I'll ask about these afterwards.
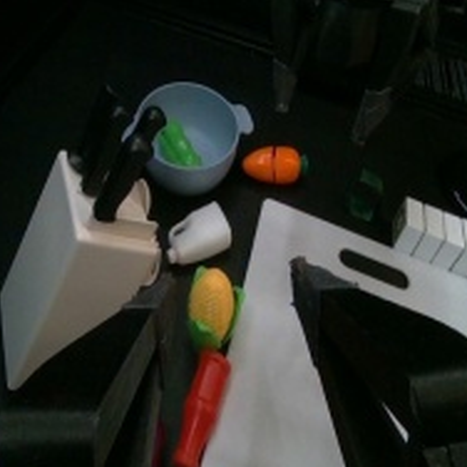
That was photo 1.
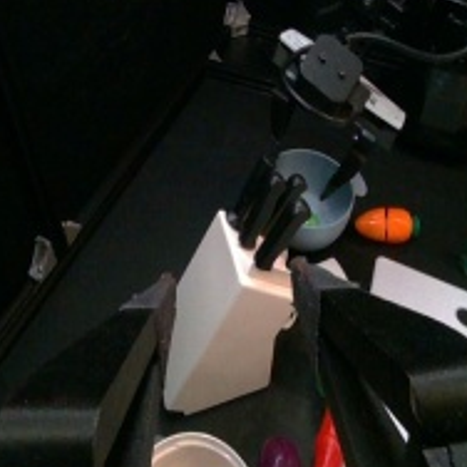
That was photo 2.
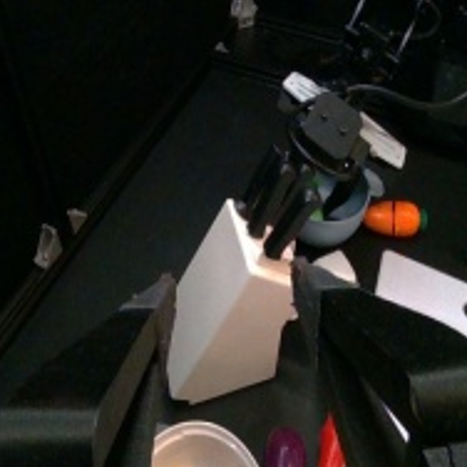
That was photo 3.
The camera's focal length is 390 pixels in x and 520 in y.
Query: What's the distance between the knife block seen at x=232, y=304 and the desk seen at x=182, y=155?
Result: roughly 32.5 cm
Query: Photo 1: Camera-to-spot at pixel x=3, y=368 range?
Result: roughly 33.3 cm
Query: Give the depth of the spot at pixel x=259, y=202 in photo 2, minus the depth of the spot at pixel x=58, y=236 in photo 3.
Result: -13.7 cm
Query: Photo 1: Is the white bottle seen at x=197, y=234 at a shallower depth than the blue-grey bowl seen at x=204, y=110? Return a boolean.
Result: true
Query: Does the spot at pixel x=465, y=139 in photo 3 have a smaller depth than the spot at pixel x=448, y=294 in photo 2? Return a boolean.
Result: false
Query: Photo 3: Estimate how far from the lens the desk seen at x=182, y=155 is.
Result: roughly 60.3 cm
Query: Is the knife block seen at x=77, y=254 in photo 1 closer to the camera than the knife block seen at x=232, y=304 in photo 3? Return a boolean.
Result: true
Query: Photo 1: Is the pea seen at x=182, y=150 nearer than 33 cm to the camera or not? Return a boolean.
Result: false
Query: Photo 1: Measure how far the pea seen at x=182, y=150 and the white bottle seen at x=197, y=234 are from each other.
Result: roughly 9.3 cm
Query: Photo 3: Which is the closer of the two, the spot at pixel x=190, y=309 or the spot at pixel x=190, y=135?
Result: the spot at pixel x=190, y=309
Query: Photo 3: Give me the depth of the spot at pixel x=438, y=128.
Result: roughly 62.8 cm
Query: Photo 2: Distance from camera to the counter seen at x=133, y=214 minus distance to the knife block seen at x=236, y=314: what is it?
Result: roughly 22.1 cm
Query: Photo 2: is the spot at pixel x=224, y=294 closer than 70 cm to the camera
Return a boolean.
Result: true
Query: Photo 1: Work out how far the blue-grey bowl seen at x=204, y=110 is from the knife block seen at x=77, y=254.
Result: roughly 28.5 cm
